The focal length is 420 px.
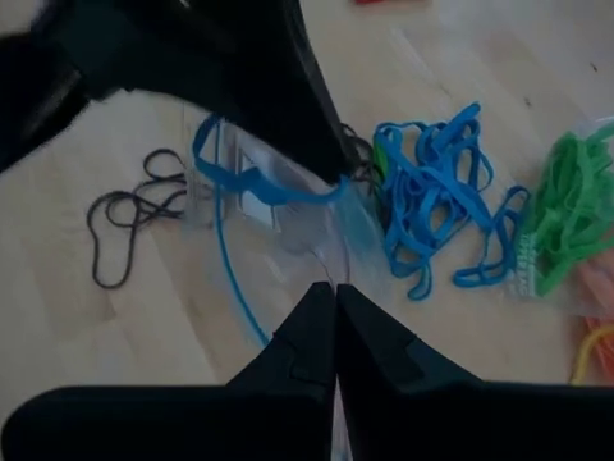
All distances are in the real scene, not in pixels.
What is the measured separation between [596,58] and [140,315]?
42.1 centimetres

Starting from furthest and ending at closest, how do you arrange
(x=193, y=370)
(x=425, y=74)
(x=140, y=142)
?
(x=425, y=74), (x=140, y=142), (x=193, y=370)

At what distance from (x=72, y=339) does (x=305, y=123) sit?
236 mm

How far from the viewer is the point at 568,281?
28.0 centimetres

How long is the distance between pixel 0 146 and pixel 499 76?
35.8 centimetres

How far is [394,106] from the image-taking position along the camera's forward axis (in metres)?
0.34

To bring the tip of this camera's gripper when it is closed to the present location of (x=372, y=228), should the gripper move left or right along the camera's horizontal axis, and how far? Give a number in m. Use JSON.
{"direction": "right", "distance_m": 0.041}

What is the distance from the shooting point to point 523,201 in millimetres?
311

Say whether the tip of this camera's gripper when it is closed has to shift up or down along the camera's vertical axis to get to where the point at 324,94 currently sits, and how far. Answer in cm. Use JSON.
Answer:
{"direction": "up", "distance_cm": 6.1}

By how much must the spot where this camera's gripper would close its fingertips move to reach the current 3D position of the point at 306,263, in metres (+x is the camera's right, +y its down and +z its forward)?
(-0.007, 0.004, 0.183)

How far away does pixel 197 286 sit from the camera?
0.28 m

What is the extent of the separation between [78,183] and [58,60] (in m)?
0.22

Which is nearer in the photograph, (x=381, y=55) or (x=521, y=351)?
(x=521, y=351)

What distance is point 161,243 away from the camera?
0.29 meters

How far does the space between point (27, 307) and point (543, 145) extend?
0.40 meters

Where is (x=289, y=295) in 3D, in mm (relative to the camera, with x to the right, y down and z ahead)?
(-12, 44, 285)

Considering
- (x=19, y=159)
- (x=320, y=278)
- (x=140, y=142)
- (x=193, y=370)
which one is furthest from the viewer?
(x=140, y=142)

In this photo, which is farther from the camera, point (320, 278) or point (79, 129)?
point (79, 129)

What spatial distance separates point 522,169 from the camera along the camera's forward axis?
323 mm

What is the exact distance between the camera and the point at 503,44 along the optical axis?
0.36 m

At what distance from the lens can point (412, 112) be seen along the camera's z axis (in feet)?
1.10

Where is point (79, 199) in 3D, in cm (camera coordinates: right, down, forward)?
(-16.9, -2.3, 30.0)

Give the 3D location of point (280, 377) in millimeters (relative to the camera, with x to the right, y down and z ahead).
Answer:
(-4, 21, 60)

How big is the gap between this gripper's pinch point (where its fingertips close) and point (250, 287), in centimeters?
18.2

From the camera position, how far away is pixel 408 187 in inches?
11.57

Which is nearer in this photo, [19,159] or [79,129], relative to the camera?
[19,159]

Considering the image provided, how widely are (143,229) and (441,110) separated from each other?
24.9cm
